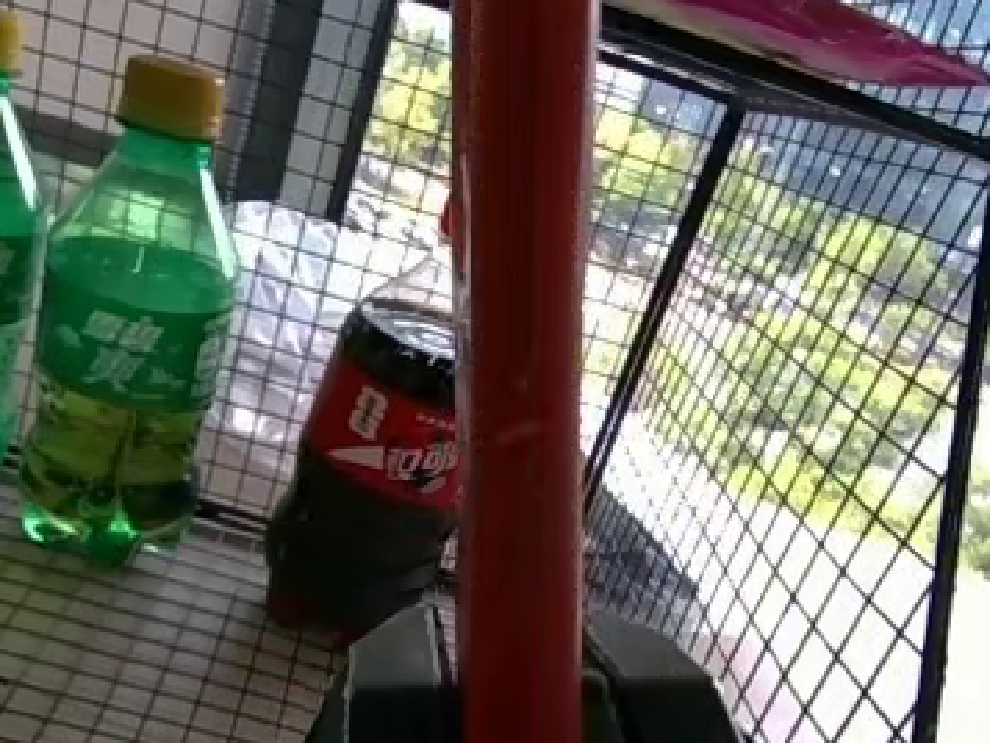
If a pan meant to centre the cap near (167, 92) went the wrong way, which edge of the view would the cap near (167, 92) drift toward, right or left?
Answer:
left
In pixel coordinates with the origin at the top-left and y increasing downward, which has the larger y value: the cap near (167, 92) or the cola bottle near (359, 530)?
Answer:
the cola bottle
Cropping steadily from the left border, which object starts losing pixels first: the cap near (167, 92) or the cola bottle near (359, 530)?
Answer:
the cap
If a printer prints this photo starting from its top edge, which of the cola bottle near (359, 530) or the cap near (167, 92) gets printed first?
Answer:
the cap
